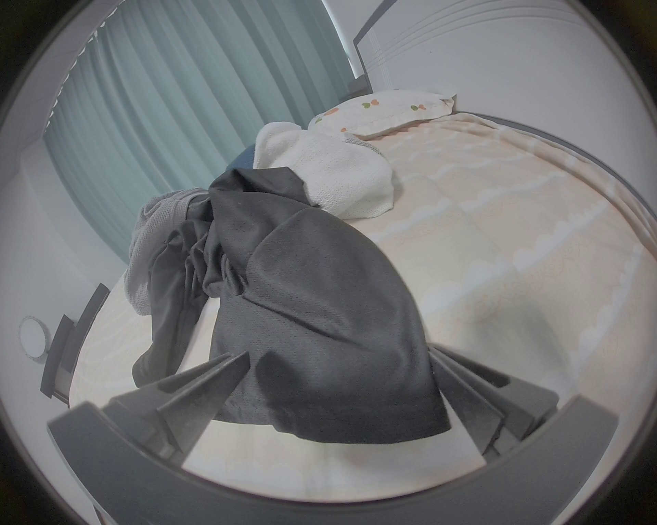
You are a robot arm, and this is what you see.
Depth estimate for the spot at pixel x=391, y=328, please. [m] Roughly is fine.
0.09
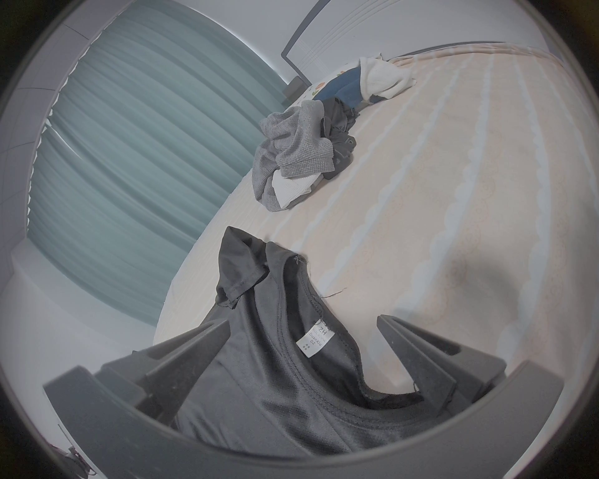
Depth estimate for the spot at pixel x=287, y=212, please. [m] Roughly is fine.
0.29
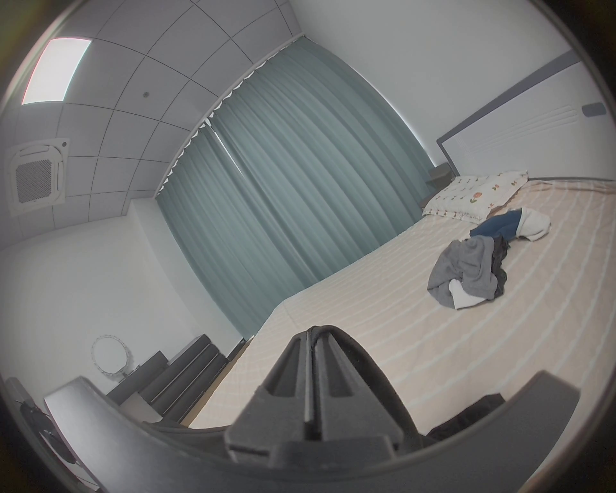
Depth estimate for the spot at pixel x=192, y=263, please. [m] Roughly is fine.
2.27
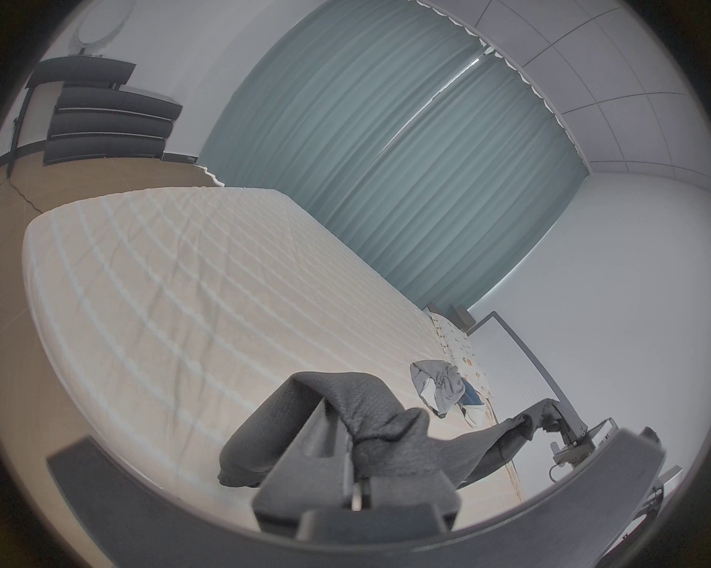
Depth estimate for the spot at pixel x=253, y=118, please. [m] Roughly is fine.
1.34
